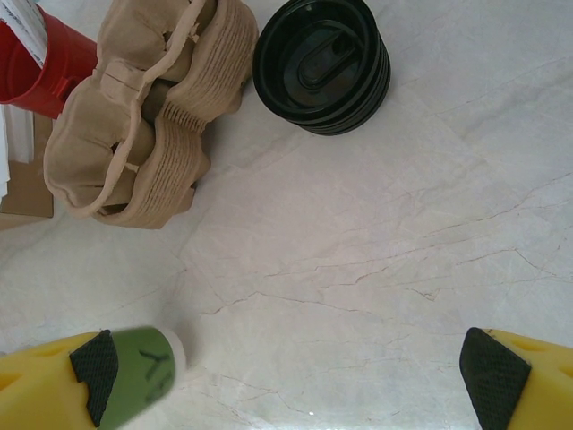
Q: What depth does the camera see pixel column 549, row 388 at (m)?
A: About 0.063 m.
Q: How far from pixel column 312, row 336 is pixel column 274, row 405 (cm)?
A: About 7.1 cm.
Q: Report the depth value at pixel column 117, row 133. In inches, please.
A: About 12.0 in.
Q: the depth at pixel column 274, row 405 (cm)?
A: About 30.0 cm.
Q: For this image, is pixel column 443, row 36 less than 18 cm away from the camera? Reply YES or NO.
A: NO.
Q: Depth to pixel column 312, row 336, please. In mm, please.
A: About 291 mm.
